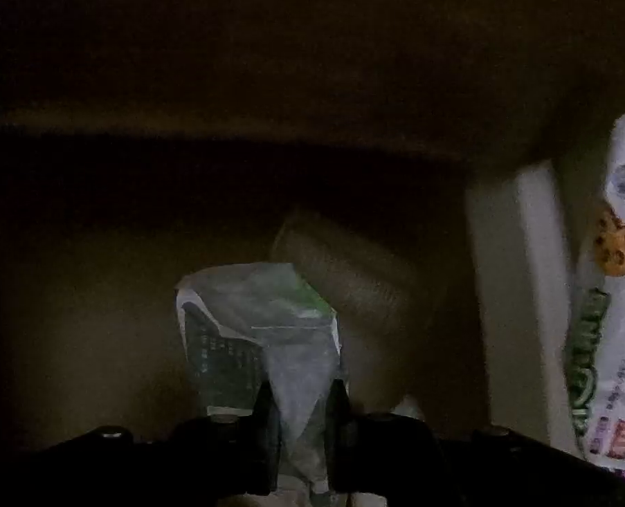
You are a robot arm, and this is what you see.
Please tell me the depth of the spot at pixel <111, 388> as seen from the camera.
around 37.4 centimeters
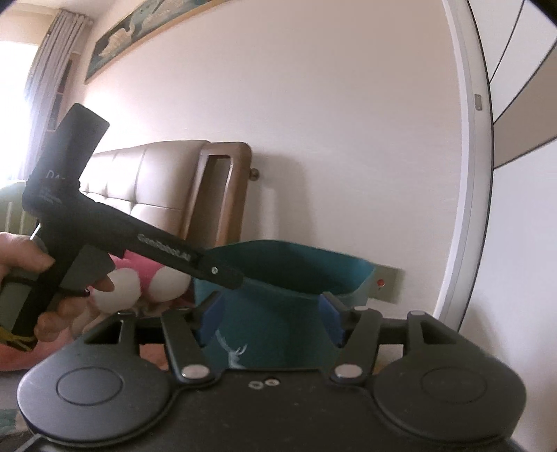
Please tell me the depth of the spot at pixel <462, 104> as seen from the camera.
around 40.1 centimeters
